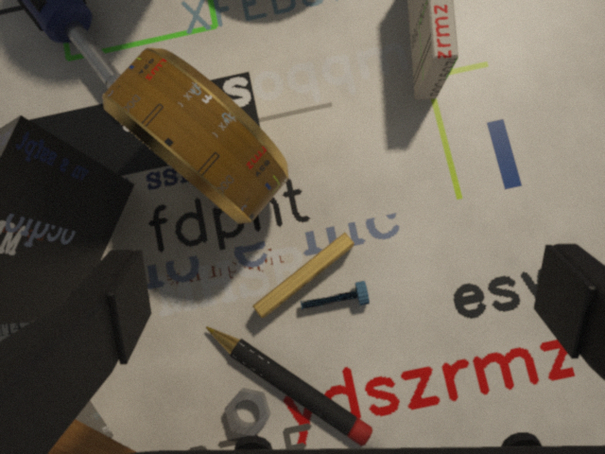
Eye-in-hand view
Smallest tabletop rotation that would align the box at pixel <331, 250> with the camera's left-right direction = 38°
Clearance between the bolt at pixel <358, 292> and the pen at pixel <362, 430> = 2.8 centimeters
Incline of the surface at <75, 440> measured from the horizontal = 90°
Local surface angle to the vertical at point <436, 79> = 0°
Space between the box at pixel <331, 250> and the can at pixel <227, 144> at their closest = 3.3 centimeters
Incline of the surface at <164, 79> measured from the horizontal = 14°
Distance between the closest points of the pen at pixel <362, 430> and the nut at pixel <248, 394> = 0.6 centimeters
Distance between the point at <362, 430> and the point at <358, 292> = 6.5 centimeters
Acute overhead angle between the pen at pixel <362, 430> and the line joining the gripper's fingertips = 34°
